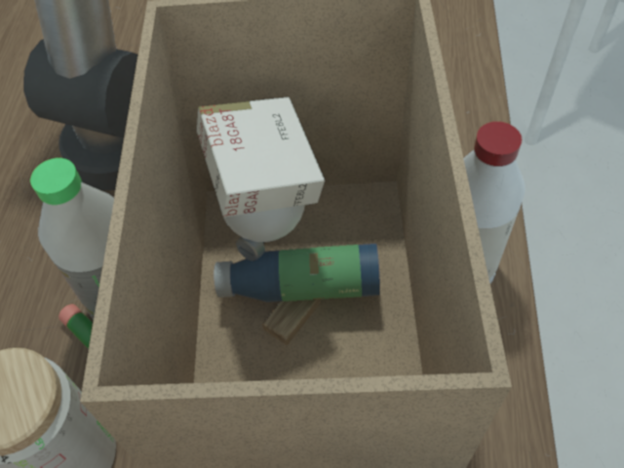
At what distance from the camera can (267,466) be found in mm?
408

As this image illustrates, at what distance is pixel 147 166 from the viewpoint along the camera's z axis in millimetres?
427

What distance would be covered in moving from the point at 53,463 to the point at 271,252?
0.23 metres

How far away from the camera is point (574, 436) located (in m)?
1.22

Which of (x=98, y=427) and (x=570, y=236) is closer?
(x=98, y=427)

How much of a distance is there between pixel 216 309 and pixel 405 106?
237 millimetres

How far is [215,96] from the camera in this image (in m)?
0.55

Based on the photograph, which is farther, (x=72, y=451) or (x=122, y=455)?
(x=122, y=455)

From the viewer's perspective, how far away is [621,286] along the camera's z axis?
1388 mm

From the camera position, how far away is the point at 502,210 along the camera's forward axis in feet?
1.58

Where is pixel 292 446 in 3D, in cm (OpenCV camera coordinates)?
(-1.1, 11.9, 37.4)

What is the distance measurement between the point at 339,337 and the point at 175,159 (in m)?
0.20

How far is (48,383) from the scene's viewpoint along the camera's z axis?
0.41 m

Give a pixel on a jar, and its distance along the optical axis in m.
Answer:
[26, 415], 0.398 m

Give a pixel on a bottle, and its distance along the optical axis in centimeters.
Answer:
[302, 274], 53.3 centimeters

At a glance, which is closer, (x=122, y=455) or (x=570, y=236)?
(x=122, y=455)

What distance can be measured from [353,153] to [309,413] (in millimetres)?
330

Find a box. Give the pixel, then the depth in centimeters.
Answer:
(257, 156), 46.2 centimeters

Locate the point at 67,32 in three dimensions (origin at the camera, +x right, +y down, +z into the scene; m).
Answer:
(-0.203, -0.168, 0.544)

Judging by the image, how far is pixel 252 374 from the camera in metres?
0.54
